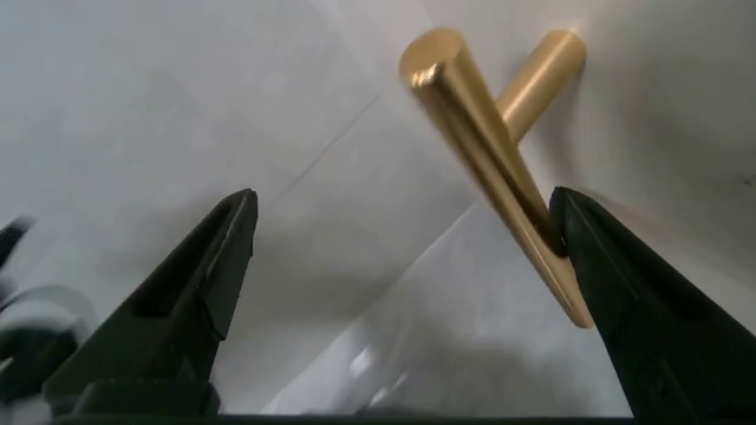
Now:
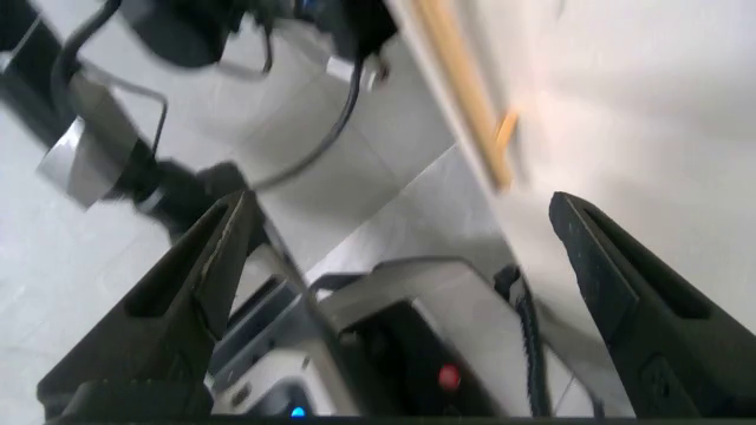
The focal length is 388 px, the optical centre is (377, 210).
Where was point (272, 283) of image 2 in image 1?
out of view
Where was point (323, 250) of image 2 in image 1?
[317, 351]
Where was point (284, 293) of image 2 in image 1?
out of view
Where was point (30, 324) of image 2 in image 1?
out of view
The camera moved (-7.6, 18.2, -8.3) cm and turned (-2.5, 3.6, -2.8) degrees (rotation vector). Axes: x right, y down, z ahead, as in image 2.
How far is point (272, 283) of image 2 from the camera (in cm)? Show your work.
Match in image 1: out of view, so can't triangulate
Depth by eye ≈ 42.3 cm
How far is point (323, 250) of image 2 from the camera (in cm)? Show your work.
Match in image 1: (317, 351)
Lens distortion: small
Corrected for the turn = (317, 351) rotated by (2.5, -3.6, 2.8) degrees = (286, 330)
Shift in y = 330 − 250 = 80 px
Pixels from centre = 330 − 210 = 120 px
Depth = (focal length × move down − pixels from centre × move ahead) ÷ shift = (388 × 18.2 − 120 × (-8.3)) ÷ 80 = (7061.6 − (-996)) ÷ 80 = 8057.6 ÷ 80 = 100.7 cm
